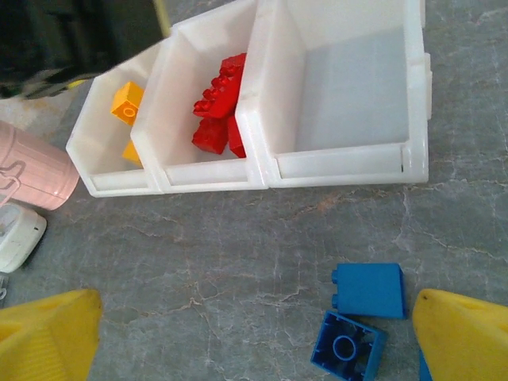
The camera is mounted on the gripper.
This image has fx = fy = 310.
Should the operator aim the camera further right or left to frame the yellow lego near column 128, row 97 in the middle?

left

Would the blue lego near column 348, row 349 get closer to the centre if the camera's view shifted left?

no

Someone ordered these by distance from the lens, farthest first: the red lego near column 210, row 136, then the blue lego near column 348, row 349. Is that wrong or correct?

correct

A robot reported the blue lego near column 348, row 349 as the more distant object compared with the yellow lego near column 128, row 97. Was that report accurate?

no

If this photo were flipped left to right, would the red lego near column 210, row 136 appear to the left or right of the yellow lego near column 128, row 97?

left

If the blue lego near column 348, row 349 were pushed directly away from the red lego near column 210, row 136, would it move to the right or left in the image?

right

